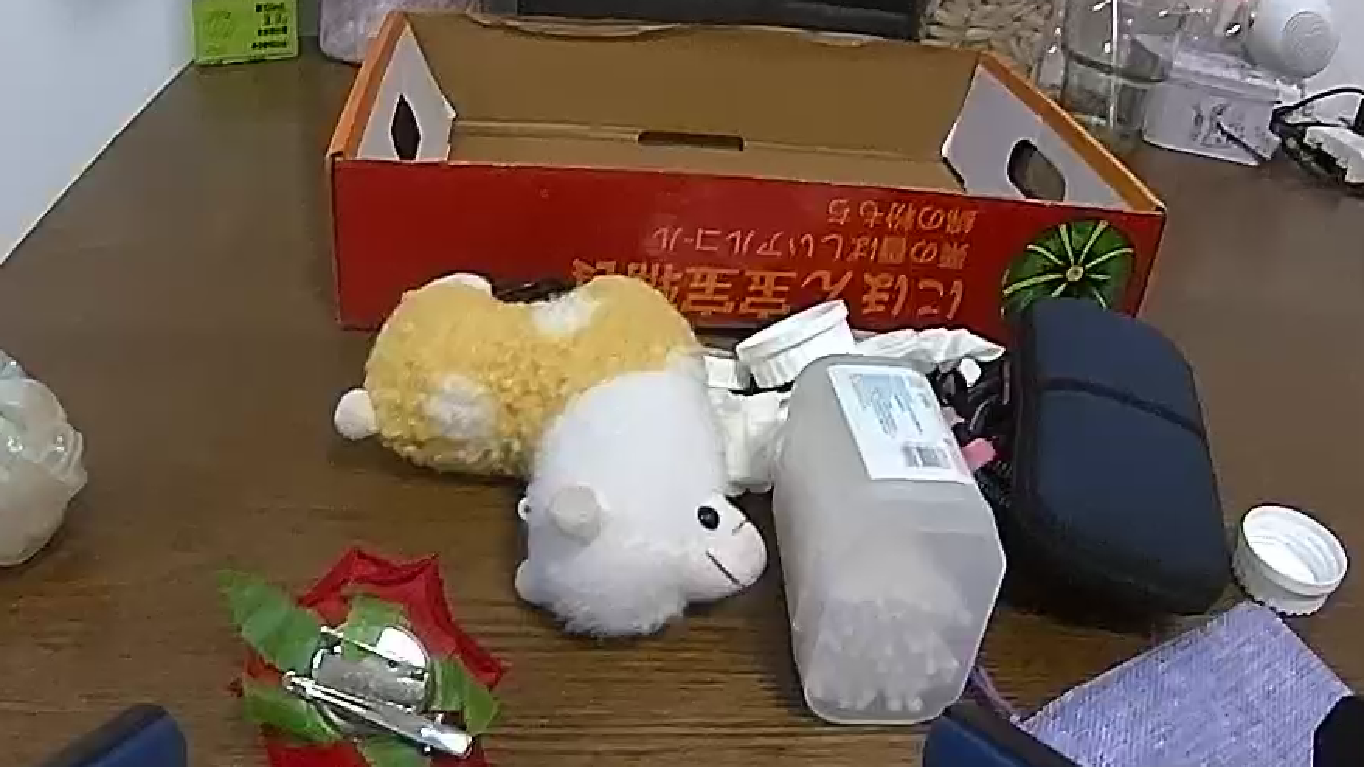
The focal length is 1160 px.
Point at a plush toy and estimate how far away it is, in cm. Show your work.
Location: (467, 381)
Endpoints: (516, 475), (518, 305)
Span in pixels = √((518 - 516)² + (475 - 305)²) = 170 px
True span ≈ 5.2 cm
Distance from the camera = focal length · true span / span in pixels = 1160 · 5.2 / 170 = 35.5 cm
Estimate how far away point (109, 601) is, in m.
0.315
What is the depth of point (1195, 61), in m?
0.712
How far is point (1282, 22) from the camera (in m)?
0.733
